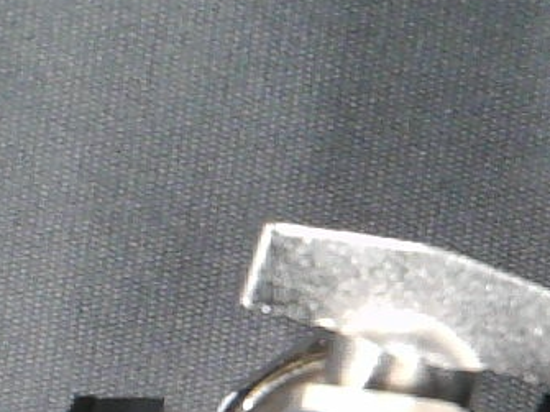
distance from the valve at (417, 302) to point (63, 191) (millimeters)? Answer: 144 mm
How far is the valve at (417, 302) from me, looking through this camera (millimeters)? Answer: 100 mm
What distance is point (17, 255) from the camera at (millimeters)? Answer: 222 mm
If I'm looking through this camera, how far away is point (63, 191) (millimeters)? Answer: 223 mm
